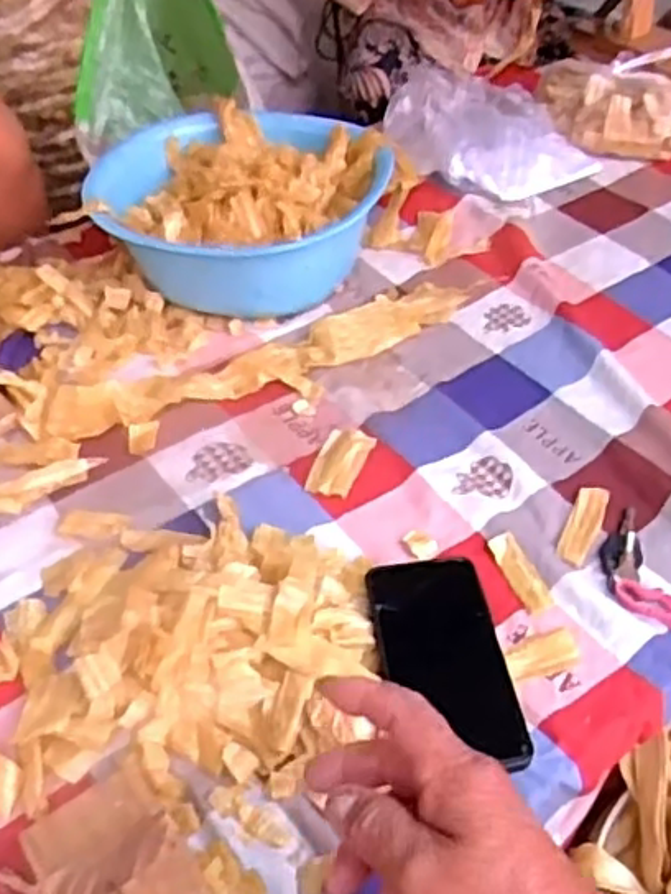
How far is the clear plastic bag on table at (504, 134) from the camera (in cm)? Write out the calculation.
Edge pixels: (389, 104), (598, 171)
Real size across the line of sight ≈ 25.1 cm
Size in pixels = √((598 − 389)² + (171 − 104)²) = 219 px
Focal length ≈ 940 px
Distance from the camera = focal length × real size / size in pixels = 940 × 25.1 / 219 = 107.7 cm
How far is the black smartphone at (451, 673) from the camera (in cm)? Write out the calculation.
Edge pixels: (440, 558), (508, 771)
Real size across the line of sight ≈ 14.5 cm
Size in pixels = √((508 − 440)² + (771 − 558)²) = 224 px
Distance from the camera = focal length × real size / size in pixels = 940 × 14.5 / 224 = 60.8 cm
